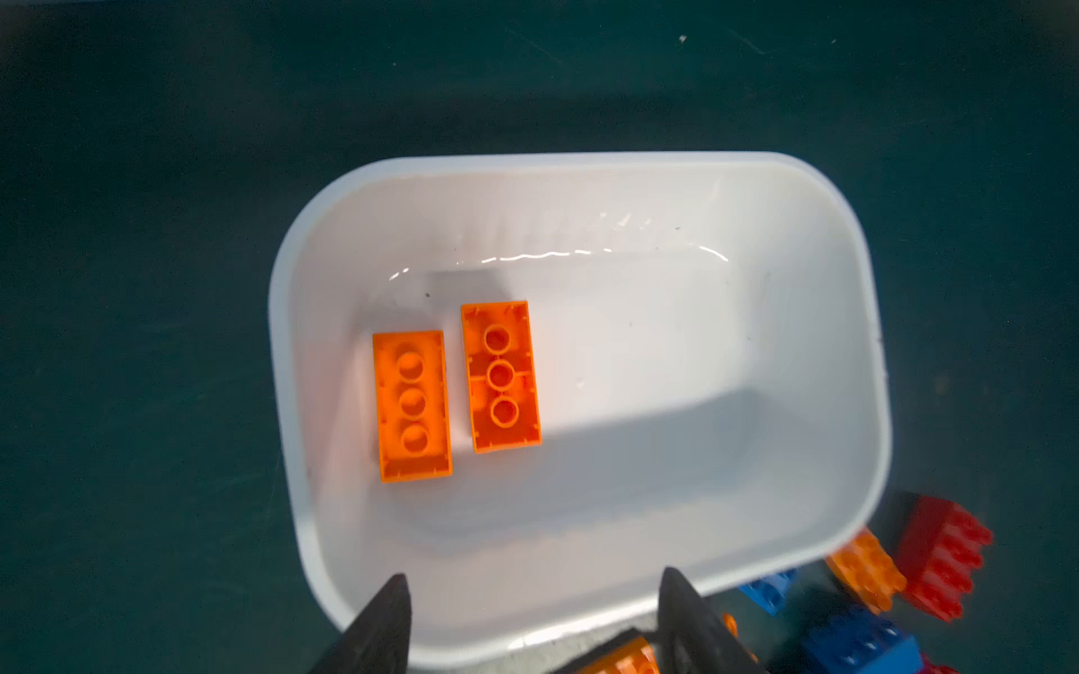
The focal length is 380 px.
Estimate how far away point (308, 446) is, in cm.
12.6
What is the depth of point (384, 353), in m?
0.169
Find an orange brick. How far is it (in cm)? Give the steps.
Position in the image: (410, 354)
Endpoints: (377, 408), (446, 403)
Size in pixels = sqrt((446 - 377)^2 + (408 - 403)^2) = 69 px
Physical size: about 3.0 cm
Distance = focal length * physical size / size in pixels = 380 * 3.0 / 69 = 16.5 cm
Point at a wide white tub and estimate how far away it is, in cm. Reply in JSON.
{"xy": [687, 268], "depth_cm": 21.5}
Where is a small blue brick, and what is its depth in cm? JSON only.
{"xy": [860, 644], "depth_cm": 21.5}
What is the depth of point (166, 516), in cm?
16.4
